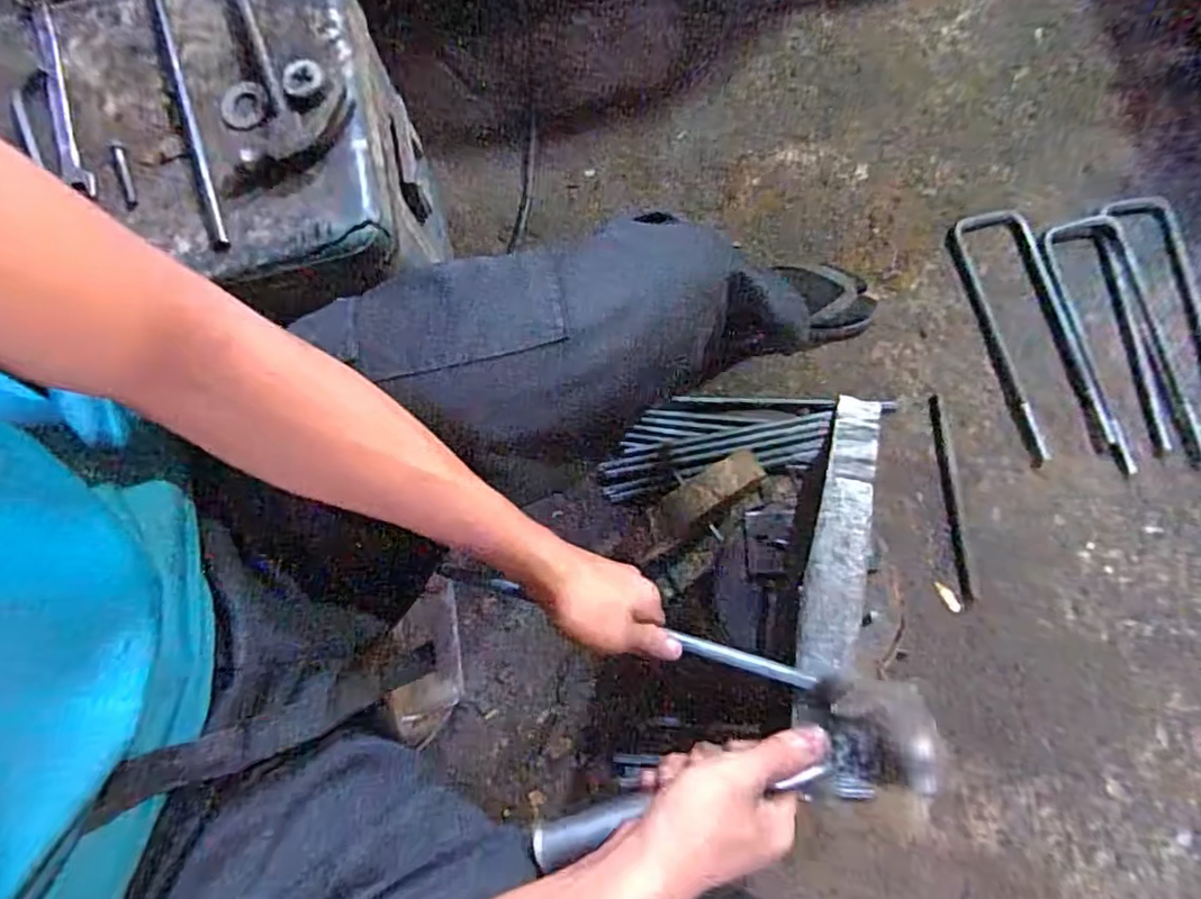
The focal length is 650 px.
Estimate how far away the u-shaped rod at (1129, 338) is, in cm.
90.1
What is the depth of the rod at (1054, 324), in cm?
89.9
